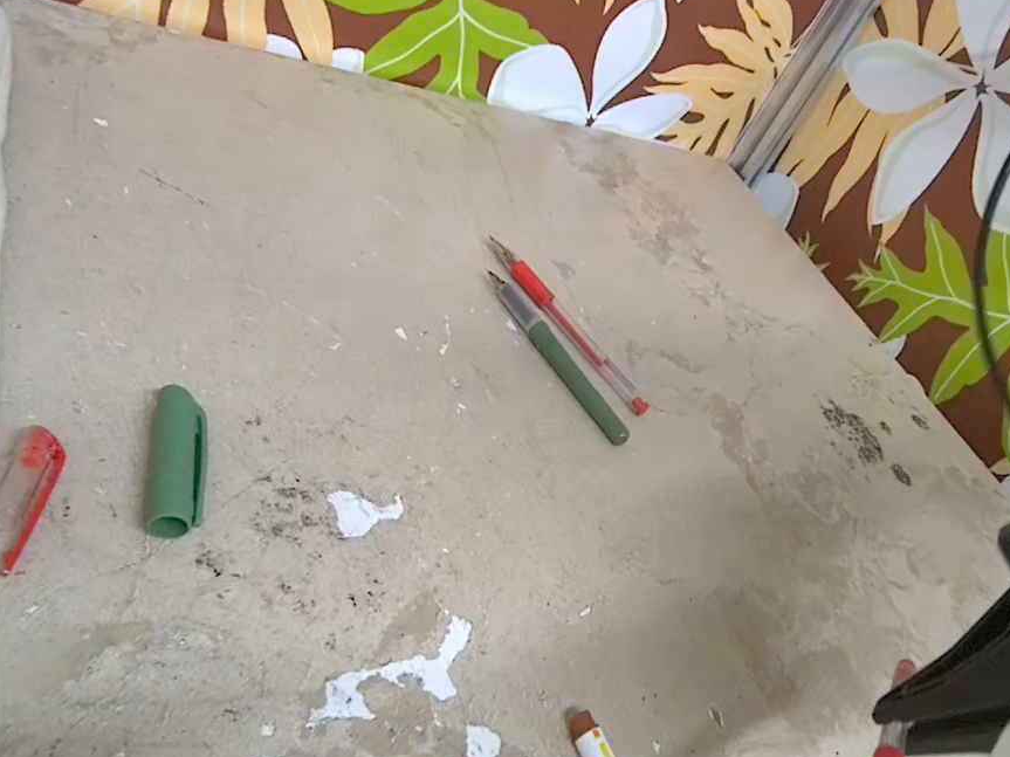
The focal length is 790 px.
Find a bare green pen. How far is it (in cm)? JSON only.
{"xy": [531, 324], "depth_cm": 43.4}
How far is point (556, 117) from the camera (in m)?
0.70
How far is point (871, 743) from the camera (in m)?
0.38
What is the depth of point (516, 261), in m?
0.47
